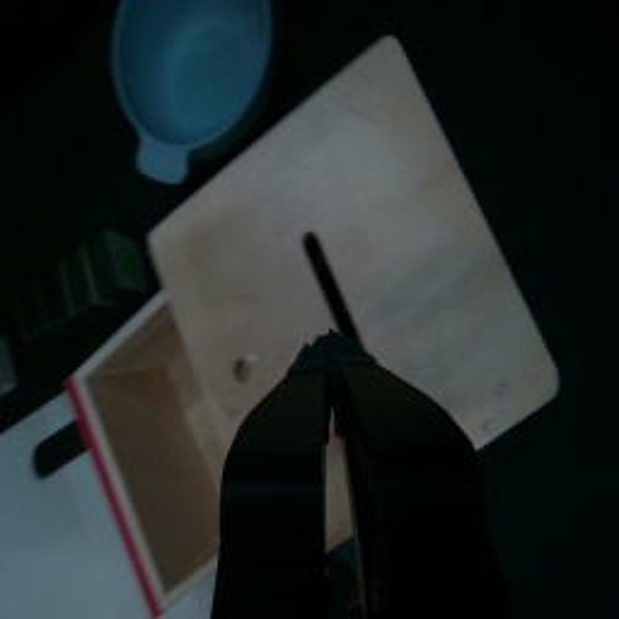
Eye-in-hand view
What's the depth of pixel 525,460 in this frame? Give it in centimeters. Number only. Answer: 25.5
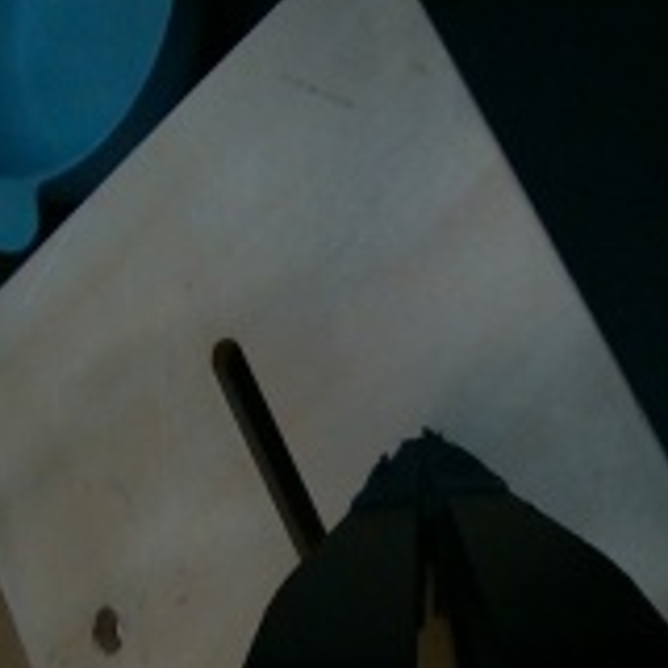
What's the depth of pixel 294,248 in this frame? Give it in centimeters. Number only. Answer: 14.9
